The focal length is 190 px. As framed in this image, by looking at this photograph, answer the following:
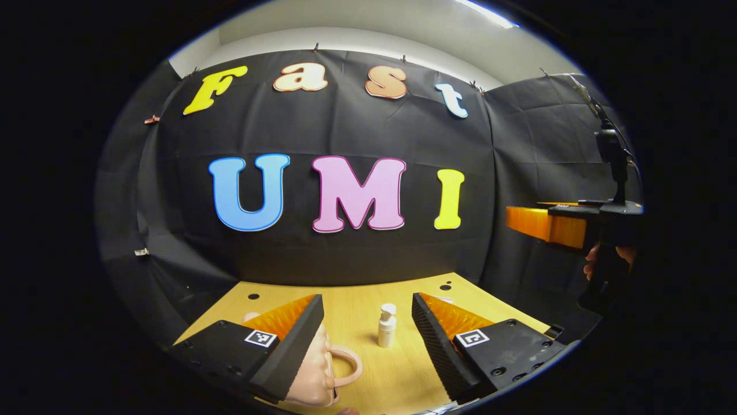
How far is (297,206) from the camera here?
65.3cm

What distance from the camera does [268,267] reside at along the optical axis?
66.1 centimetres

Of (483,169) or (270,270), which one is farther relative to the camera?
(483,169)

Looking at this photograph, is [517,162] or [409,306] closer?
[409,306]

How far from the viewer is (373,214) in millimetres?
711

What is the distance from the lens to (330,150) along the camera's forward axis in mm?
662

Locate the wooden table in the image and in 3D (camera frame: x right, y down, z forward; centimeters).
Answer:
(357, 294), at (-6.3, 38.4, 69.3)

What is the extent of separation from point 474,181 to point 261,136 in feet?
3.322

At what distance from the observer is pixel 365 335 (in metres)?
0.444

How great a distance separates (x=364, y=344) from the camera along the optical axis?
0.400 meters

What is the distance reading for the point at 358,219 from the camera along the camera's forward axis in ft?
2.289

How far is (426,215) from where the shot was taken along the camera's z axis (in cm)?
78.0

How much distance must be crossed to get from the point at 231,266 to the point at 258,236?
250 millimetres

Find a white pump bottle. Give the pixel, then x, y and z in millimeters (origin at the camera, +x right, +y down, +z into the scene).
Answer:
(387, 325), at (34, 307, 362)

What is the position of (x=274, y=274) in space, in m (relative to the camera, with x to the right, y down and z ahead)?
(-0.415, 0.305, 0.673)

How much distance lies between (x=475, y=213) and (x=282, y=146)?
0.960 m

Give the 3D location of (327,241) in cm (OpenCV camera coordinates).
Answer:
(-17.4, 13.0, 69.6)

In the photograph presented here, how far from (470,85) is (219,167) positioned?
1522 millimetres
